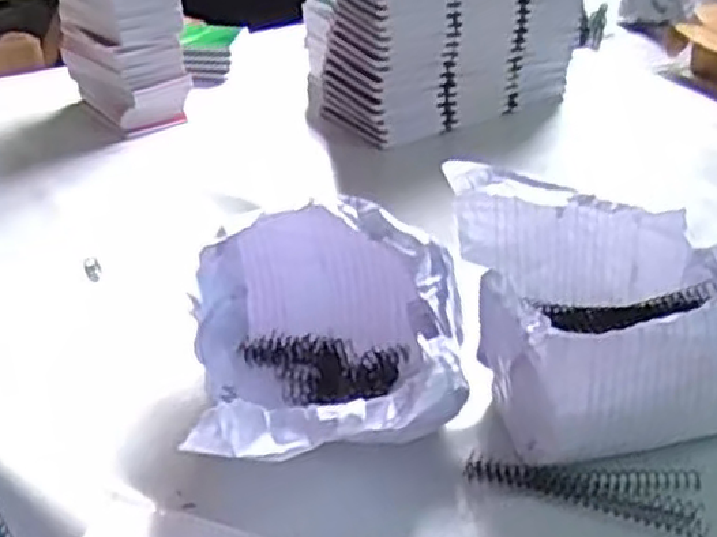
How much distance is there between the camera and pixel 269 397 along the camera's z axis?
664 mm

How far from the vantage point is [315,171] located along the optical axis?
1038mm

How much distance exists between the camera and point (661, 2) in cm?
144.4

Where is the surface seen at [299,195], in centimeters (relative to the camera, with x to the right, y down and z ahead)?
(-6.1, -7.6, 98.8)

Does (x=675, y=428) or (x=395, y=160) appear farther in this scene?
(x=395, y=160)

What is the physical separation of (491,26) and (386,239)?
54.2 centimetres

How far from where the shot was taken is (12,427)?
27.67 inches

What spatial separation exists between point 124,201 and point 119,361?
26.3 centimetres

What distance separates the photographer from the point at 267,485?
0.61 m

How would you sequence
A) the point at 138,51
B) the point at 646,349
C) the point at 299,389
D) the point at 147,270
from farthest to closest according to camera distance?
the point at 138,51 → the point at 147,270 → the point at 299,389 → the point at 646,349

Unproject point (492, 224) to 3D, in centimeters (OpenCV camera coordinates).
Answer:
(10.0, -3.3, 70.0)

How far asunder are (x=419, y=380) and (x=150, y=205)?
484mm

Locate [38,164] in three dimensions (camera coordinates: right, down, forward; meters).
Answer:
(-0.362, -0.118, 1.090)

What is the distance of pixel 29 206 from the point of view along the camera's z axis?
3.202 feet

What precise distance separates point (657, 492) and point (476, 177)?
0.822 feet

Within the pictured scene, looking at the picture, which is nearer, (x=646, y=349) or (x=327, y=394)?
(x=646, y=349)

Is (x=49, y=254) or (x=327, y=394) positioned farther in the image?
(x=49, y=254)

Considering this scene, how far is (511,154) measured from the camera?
111.4 cm

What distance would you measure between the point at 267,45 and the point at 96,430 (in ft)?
2.40

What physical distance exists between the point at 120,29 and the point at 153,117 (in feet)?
0.37

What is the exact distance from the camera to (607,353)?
1.818ft

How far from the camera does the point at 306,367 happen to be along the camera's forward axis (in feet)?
2.29

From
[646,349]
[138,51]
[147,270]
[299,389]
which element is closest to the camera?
[646,349]
